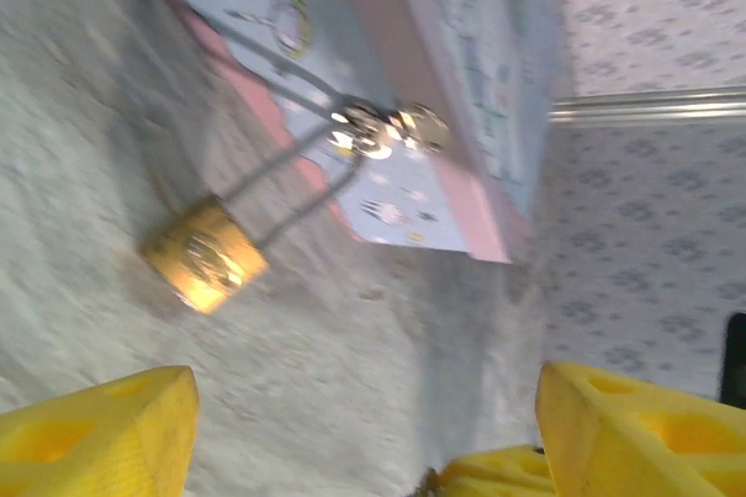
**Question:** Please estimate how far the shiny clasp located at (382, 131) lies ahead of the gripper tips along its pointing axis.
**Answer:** About 7.8 centimeters, forward only.

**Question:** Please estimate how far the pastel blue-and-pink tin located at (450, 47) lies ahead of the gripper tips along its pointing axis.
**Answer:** About 6.9 centimeters, forward only.

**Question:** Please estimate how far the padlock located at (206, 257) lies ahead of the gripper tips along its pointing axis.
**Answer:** About 4.7 centimeters, forward only.

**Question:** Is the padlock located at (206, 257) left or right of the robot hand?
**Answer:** Left, as far as I can tell.

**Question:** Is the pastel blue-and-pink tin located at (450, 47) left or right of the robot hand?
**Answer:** Easy: right.

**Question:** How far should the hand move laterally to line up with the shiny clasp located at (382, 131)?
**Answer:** Close to 0.6 centimeters to the right.

